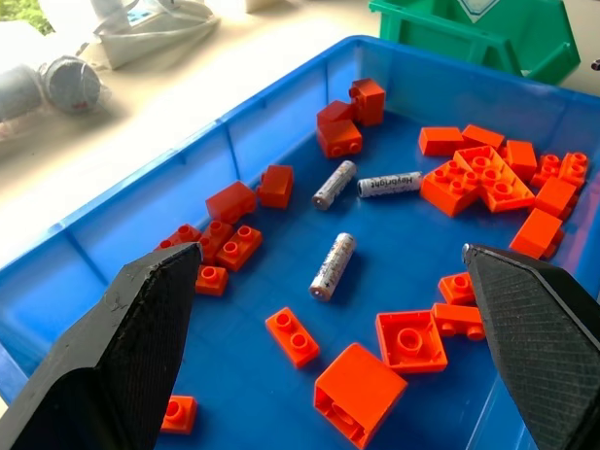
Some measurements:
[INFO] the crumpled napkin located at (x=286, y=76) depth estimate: Can't see any crumpled napkin
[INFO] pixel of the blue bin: (x=280, y=128)
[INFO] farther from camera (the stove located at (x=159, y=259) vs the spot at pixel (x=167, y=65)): Stove not found
